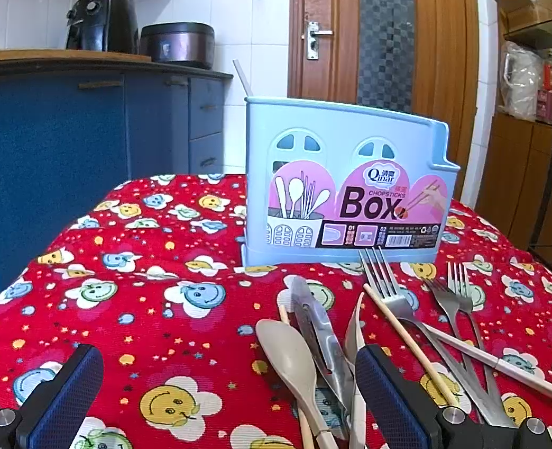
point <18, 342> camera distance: 5.7 in.
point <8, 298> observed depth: 7.0 in.
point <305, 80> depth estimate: 52.5 in.
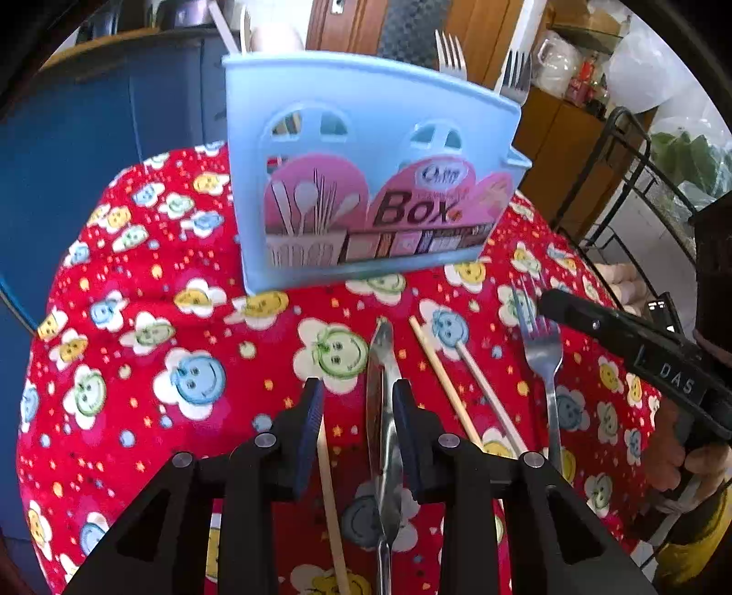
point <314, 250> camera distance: 5.9 in.
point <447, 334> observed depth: 6.7 in.
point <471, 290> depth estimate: 7.7 in.
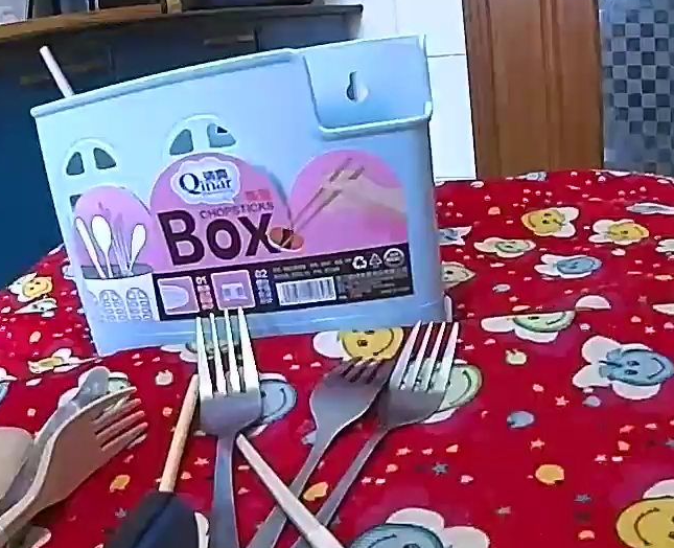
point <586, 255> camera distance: 14.3 in.
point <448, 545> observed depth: 6.4 in.
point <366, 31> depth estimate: 59.0 in.
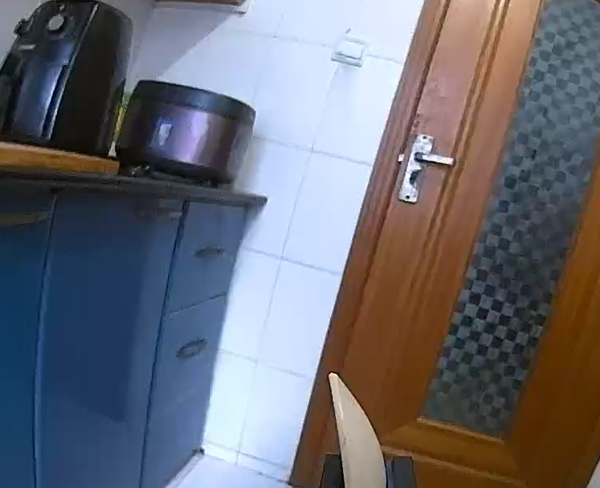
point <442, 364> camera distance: 48.9 in.
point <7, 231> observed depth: 19.9 in.
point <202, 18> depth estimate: 53.8 in.
